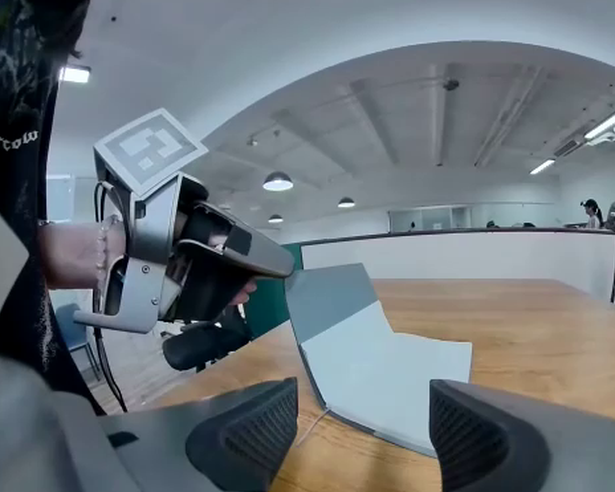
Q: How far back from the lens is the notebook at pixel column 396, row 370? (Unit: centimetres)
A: 22.1
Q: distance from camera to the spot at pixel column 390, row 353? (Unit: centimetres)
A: 26.8
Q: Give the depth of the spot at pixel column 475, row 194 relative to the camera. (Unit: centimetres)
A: 467.5
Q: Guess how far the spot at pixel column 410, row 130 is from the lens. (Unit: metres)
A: 4.243
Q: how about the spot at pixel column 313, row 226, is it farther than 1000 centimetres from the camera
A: No.
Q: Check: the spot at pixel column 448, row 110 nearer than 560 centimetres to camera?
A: Yes.
